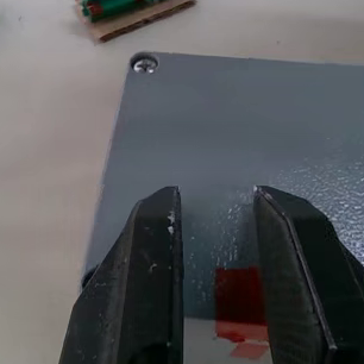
Along the camera's viewing axis, the screw at x=142, y=63 is 128 mm out.
Comparing the spot at pixel x=173, y=37 with the spot at pixel x=239, y=309, the object at greater depth is the spot at pixel x=173, y=37.
Measured from the camera, the lid at x=267, y=165 is 112 mm away.
Between the spot at pixel x=232, y=151 and the spot at pixel x=4, y=0, the more distant from the lens is the spot at pixel x=4, y=0.
The 3D distance between the lid at x=267, y=165 and the screw at x=142, y=63 comes to 45 mm.
The vector from the spot at pixel x=135, y=170 to the spot at pixel x=4, y=0 has a length of 168 mm.
The straight-line distance between the spot at pixel x=297, y=199 and the spot at pixel x=232, y=151 is 26 mm.
From where the picture was taken, the spot at pixel x=297, y=199 is about 93 mm away.
